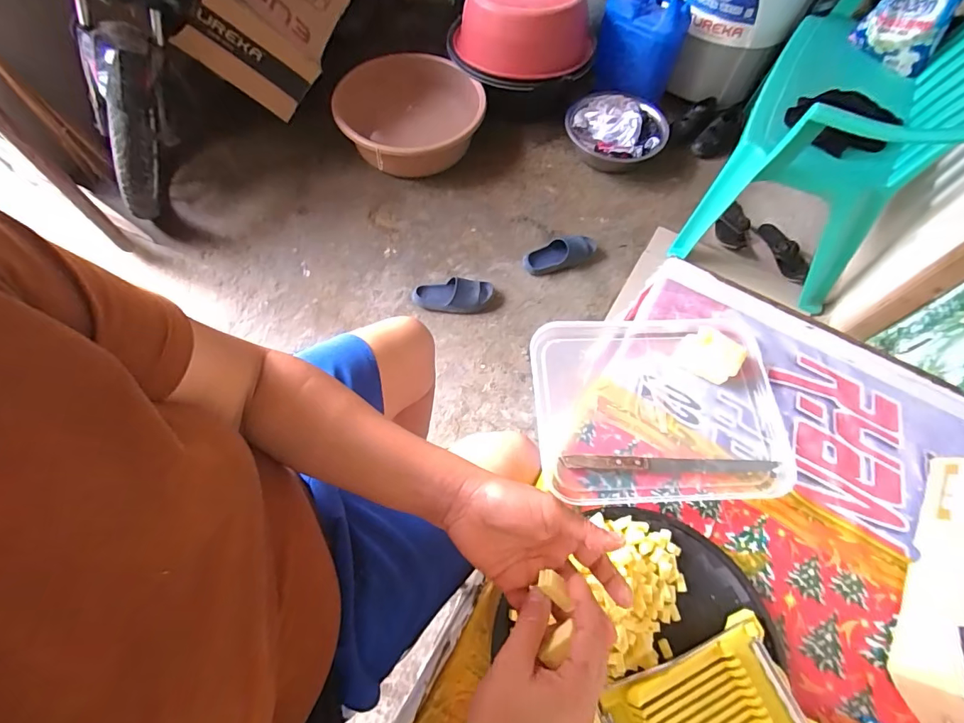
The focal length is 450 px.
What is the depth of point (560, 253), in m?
1.577
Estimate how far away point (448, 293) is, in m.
1.477
